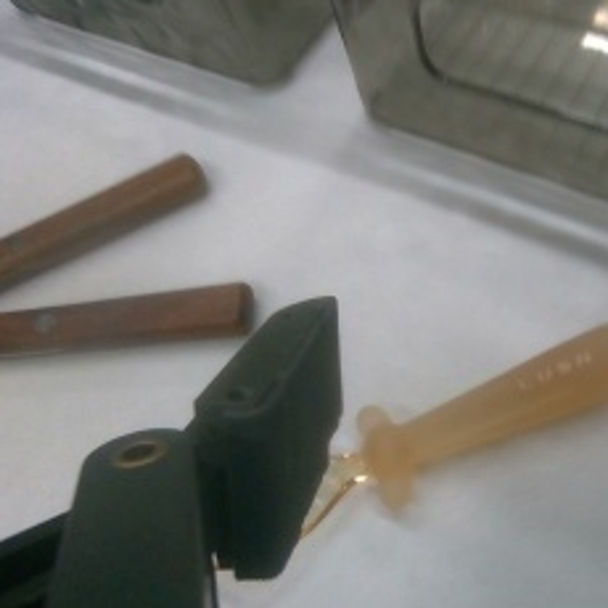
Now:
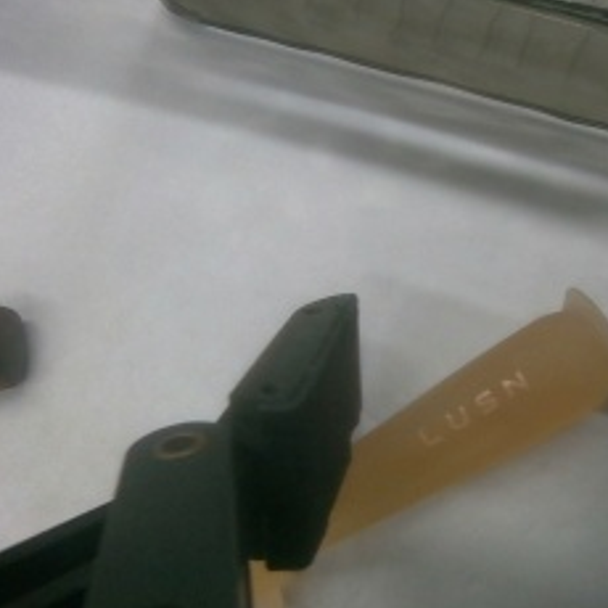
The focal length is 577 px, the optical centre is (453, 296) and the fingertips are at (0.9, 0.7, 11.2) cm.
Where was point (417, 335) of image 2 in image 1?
[513, 335]
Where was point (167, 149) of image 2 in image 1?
[358, 202]
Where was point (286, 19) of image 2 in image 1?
[449, 130]
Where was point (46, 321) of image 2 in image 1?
[268, 299]
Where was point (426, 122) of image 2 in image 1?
[532, 203]
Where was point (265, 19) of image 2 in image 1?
[435, 129]
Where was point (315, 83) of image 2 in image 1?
[462, 171]
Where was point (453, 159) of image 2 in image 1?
[548, 228]
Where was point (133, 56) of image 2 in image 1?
[341, 143]
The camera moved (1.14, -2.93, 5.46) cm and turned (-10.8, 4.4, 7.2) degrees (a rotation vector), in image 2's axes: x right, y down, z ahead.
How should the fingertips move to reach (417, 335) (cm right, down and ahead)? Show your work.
Match in image 1: (513, 335)
Lens distortion: small
Corrected for the turn = (513, 335) rotated by (10.8, -4.4, -7.2) degrees = (466, 221)
Shift in y = 221 − 335 = -114 px
Pixels from centre = 221 − 296 = -75 px
Depth = (focal length × move down − pixels from centre × move ahead) / shift = (577 × (-2.93) − (-75) × 5.46) / (-114) = (-1690.61 − (-409.5)) / (-114) = -1281.11 / (-114) = 11.2 cm
Right of the camera = (x − centre x) × depth / focal length = (417 − 453) × 11.2 / 577 = -0.7 cm
Down from the camera = (y − centre y) × depth / focal length = (335 − 296) × 11.2 / 577 = 0.8 cm
Offset = (right, down, depth) − fingertips = (-0.7, 0.8, 11.2) − (0.9, 0.7, 11.2) = (-1.6, 0.1, 0.0) cm
Between the fingers? yes
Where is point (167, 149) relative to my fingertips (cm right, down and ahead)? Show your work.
Match in image 1: (358, 202)
Lens distortion: small
Corrected for the turn = (358, 202) rotated by (10.8, -4.4, -7.2) degrees = (287, 100)
Shift in x = 287 − 167 = 120 px
Pixels from centre = 287 − 453 = -166 px
Depth = (focal length × move right − pixels from centre × move ahead) / shift = (577 × 1.14 − (-166) × 5.46) / 120 = (657.78 − (-906.36)) / 120 = 1564.14 / 120 = 13.0 cm
Right of the camera = (x − centre x) × depth / focal length = (167 − 453) × 13.0 / 577 = -6.4 cm
Down from the camera = (y − centre y) × depth / focal length = (149 − 296) × 13.0 / 577 = -3.3 cm
Offset = (right, down, depth) − fingertips = (-6.4, -3.3, 13.0) − (0.9, 0.7, 11.2) = (-7.3, -4.0, 1.8) cm
Between the fingers? no
